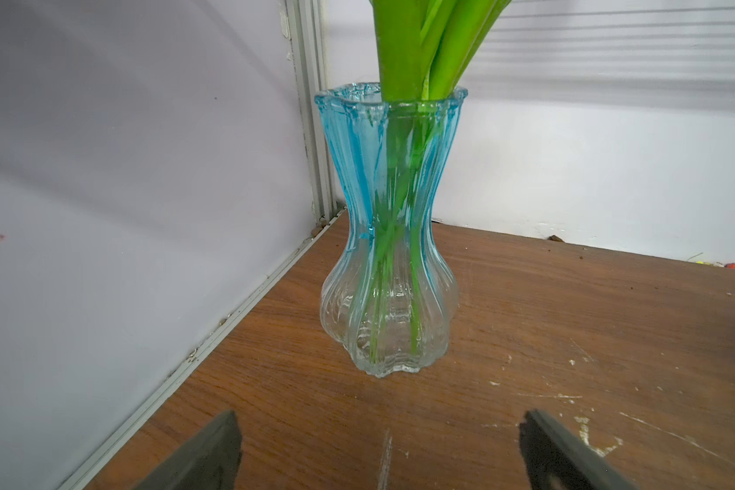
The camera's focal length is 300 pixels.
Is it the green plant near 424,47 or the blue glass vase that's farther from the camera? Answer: The blue glass vase.
